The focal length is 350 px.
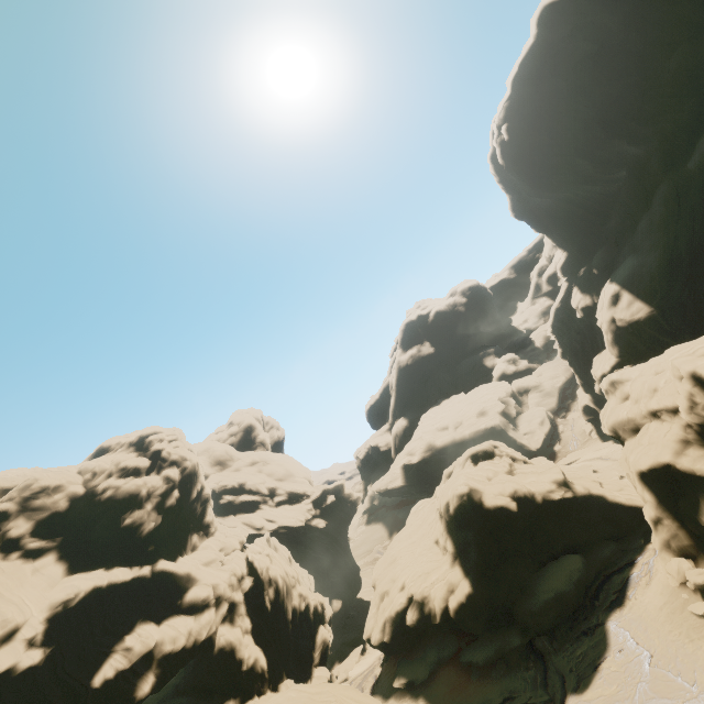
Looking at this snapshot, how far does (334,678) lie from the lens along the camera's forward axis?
4094 centimetres

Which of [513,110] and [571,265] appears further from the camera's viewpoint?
[571,265]

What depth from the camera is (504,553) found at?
30938 millimetres

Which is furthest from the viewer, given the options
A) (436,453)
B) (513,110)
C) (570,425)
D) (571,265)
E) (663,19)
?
(436,453)

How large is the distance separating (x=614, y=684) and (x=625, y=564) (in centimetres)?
994

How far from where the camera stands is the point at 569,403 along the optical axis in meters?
69.1

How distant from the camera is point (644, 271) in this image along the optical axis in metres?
35.3

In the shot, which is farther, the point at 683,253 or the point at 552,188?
the point at 552,188

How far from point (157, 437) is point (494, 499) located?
41811 millimetres

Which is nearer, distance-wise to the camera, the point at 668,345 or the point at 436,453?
the point at 668,345

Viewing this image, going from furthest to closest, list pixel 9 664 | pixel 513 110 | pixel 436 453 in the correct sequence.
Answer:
pixel 436 453
pixel 513 110
pixel 9 664

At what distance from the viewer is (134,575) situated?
3344cm

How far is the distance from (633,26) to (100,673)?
7257 centimetres

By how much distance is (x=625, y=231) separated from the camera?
1661 inches

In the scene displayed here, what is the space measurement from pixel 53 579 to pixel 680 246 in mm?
65325

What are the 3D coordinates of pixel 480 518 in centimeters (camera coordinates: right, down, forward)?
(1110, 1443, 3048)

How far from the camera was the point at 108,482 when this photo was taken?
40438 mm

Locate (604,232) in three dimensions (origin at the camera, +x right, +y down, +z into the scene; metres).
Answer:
(31.42, -14.86, 43.81)

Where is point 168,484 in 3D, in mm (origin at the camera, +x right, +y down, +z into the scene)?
(-21625, 15651, 41562)

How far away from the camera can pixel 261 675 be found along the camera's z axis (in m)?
31.4

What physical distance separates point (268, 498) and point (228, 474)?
1229cm

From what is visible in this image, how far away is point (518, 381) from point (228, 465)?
66.3 metres

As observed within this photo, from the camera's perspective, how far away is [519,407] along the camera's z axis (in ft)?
235
